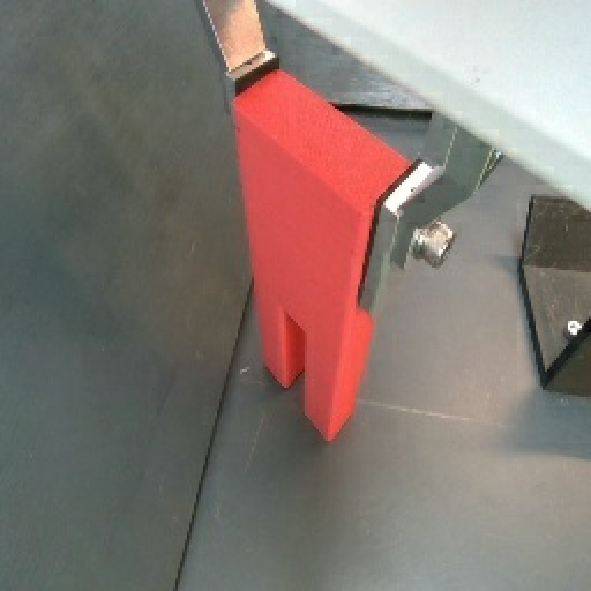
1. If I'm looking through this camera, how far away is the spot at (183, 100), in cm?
27.0 cm.
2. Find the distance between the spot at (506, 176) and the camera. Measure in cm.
Depth: 33.2 cm.
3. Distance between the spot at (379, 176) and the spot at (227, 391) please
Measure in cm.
It's about 16.7 cm.
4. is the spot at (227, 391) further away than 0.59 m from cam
no
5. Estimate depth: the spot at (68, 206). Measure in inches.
7.6 in or so.
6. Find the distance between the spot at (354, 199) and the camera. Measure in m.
Close to 0.112 m.
